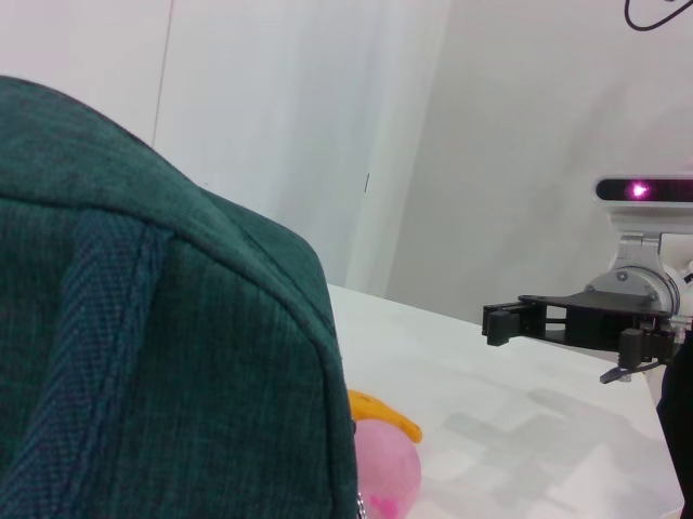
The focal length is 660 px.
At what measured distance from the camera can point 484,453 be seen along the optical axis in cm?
48.8

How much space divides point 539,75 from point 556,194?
10.49 inches

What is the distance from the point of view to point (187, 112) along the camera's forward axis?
75.0cm

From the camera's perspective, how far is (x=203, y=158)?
2.618 feet

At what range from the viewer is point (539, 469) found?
480 millimetres

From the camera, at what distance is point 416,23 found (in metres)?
1.353

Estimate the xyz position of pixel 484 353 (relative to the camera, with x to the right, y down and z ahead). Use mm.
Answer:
(165, 103, 753)

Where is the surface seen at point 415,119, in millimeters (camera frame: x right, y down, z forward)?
(173, -327, 1505)

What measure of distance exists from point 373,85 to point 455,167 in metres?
0.387

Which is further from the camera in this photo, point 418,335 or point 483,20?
point 483,20

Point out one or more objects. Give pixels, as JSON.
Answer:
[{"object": "bag", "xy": [164, 358]}]

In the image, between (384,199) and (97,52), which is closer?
(97,52)

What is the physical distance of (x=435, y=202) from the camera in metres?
1.556

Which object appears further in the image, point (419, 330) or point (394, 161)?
point (394, 161)

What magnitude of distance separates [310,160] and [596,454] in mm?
676

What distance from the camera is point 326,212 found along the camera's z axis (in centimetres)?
118.5

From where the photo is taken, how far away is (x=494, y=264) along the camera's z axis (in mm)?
1525

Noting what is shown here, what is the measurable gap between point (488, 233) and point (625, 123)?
0.371 meters
